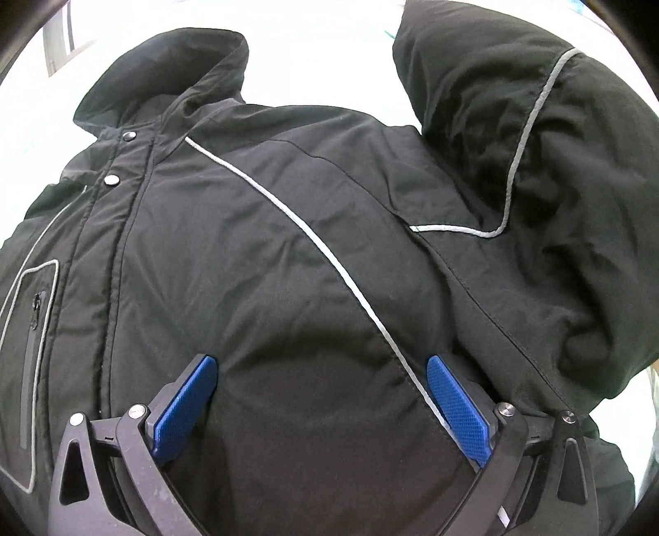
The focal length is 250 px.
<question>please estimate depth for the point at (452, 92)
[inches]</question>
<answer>Around 3.9 inches.</answer>
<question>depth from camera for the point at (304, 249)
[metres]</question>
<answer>0.115 metres, roughly.</answer>
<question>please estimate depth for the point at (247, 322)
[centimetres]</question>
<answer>It's about 10.2 centimetres away.</answer>
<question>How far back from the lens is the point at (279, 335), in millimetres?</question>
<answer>It's roughly 100 millimetres from the lens.</answer>
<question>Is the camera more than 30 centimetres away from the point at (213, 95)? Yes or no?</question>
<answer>no</answer>
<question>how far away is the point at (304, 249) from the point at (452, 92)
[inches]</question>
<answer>Close to 4.9 inches.</answer>
